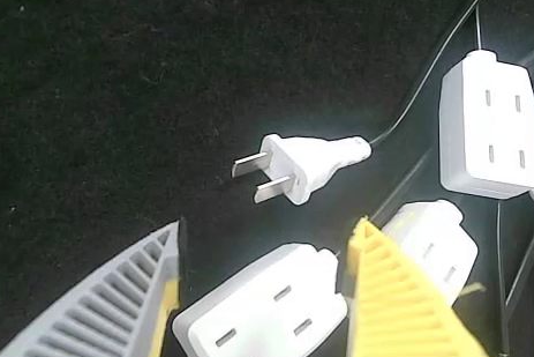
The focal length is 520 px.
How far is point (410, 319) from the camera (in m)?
0.101
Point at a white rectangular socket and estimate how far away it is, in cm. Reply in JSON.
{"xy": [261, 337], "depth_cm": 14.6}
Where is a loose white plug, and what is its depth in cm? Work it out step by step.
Pixel: (301, 163)
Opposite edges: (300, 205), (302, 138)
Size in the image = sqrt((302 - 300)**2 + (205 - 138)**2) = 67 px
Physical size ~ 2.1 cm
Depth = focal length * physical size / size in the image = 520 * 2.1 / 67 = 16.3 cm
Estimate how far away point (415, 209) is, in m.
0.178
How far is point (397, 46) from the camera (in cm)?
19.3
